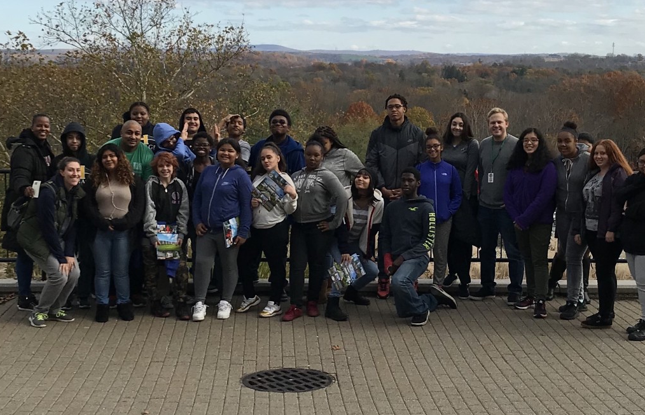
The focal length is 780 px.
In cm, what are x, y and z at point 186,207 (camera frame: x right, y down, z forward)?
(-137, 0, 783)

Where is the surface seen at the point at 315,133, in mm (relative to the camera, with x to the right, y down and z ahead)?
(-79, -797, 8332)

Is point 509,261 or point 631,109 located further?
point 631,109

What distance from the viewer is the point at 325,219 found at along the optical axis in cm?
785

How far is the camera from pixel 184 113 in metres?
8.67

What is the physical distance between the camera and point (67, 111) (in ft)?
83.3

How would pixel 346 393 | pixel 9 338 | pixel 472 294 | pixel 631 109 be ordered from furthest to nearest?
pixel 631 109 → pixel 472 294 → pixel 9 338 → pixel 346 393

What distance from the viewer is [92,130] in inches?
975

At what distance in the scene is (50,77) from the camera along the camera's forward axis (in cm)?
2503

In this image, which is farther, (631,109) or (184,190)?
(631,109)

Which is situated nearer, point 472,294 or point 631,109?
point 472,294

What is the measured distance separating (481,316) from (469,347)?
1034 millimetres

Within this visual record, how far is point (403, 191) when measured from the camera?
7.79m

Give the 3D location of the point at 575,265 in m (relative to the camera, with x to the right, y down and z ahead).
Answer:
(2.57, 0.58, 7.90)

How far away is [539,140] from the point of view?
25.7 ft

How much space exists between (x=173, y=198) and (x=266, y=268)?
177 inches

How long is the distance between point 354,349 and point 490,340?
4.27ft

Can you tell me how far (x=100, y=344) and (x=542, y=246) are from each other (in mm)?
4423

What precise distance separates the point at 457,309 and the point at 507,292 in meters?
0.86

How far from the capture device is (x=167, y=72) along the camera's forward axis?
2603 cm

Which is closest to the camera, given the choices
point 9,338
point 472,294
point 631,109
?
point 9,338

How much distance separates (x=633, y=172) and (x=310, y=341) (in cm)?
341

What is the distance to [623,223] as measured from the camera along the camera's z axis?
7.24 meters
